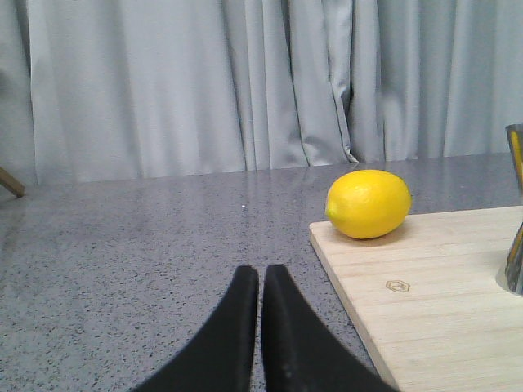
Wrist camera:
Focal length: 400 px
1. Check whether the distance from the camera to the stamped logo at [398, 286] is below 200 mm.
no
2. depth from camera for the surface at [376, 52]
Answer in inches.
27.3 in
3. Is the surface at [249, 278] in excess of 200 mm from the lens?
no
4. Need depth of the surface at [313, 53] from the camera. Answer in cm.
68.7 cm
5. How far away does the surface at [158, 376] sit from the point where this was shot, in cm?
6.5 cm
